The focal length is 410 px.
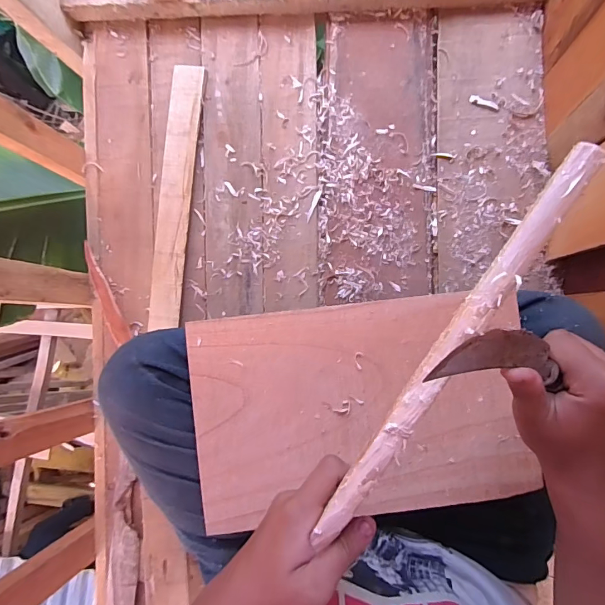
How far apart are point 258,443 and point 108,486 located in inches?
16.33

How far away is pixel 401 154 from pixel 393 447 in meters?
0.512

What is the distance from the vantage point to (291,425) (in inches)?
15.87

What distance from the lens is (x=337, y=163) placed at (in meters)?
0.642

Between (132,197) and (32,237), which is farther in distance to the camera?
(32,237)

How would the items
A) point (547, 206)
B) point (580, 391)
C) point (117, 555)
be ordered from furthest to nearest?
point (117, 555) > point (580, 391) > point (547, 206)

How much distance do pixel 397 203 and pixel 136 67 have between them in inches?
18.32

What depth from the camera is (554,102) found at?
1.849 ft

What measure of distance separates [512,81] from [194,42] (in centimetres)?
49.3

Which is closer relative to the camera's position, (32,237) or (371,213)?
(371,213)

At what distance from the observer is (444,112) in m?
0.617

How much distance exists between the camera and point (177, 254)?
665mm

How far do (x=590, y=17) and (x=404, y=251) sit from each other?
0.345m

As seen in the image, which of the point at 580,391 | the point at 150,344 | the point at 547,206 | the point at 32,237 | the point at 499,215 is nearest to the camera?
the point at 547,206

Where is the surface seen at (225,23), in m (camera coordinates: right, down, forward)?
(-0.118, -0.434, 0.674)

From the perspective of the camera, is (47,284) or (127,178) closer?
(47,284)

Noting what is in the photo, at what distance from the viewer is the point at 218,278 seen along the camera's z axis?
666 mm

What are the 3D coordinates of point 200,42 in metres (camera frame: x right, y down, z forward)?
(-0.157, -0.408, 0.682)

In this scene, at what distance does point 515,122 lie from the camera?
1.973 feet

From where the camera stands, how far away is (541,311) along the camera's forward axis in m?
0.417

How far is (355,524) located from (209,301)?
0.457m

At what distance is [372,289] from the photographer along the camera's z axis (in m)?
0.631

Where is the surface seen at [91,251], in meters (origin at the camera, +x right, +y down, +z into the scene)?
(-0.333, -0.080, 0.689)
